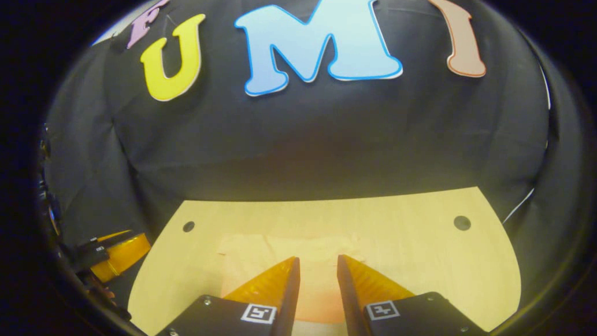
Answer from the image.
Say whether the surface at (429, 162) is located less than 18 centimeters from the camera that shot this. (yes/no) No.
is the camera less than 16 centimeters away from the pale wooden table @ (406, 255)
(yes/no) No.
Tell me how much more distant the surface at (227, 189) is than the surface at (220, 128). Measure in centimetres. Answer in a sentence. The depth of the surface at (227, 189) exceeds that of the surface at (220, 128) by 13 centimeters.
